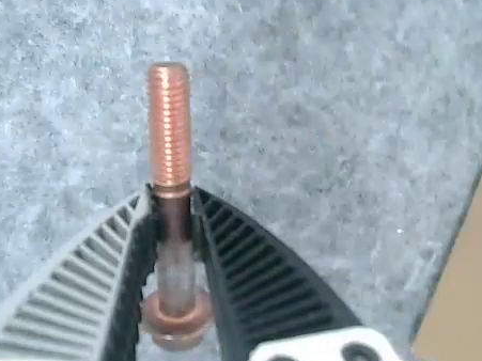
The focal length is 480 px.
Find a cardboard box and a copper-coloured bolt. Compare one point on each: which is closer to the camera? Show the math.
Cardboard box: pixel (464, 341), depth ≈ 19.2 cm
Copper-coloured bolt: pixel (176, 312), depth ≈ 12.7 cm
Comparison: 12.7 < 19.2
Closer: copper-coloured bolt
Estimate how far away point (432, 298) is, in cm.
20.6
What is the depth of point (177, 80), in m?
0.114
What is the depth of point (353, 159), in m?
0.193
